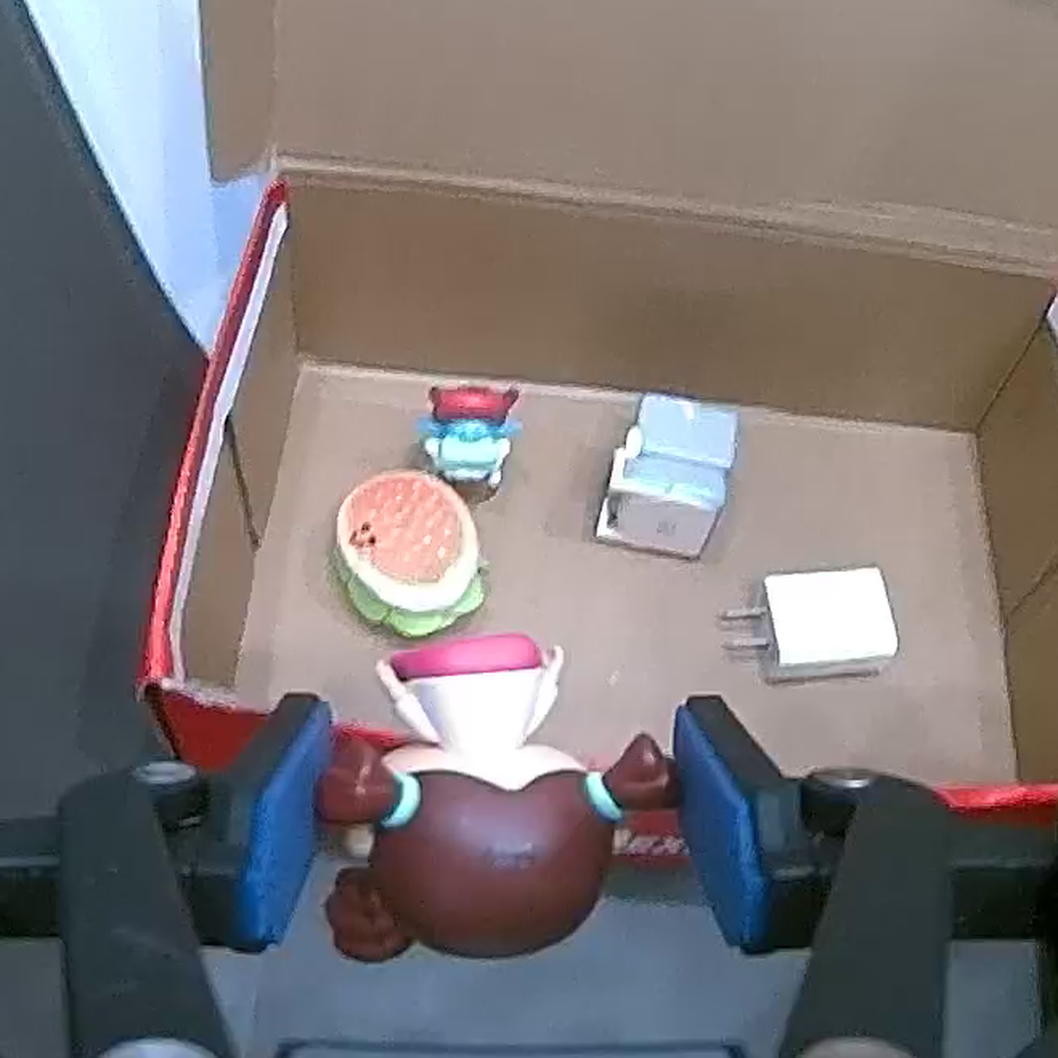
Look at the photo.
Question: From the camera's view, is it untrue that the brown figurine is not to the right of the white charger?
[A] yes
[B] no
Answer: [B]

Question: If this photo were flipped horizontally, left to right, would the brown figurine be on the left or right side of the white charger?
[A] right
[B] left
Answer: [A]

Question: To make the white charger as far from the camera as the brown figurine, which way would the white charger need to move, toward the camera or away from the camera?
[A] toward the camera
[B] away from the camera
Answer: [A]

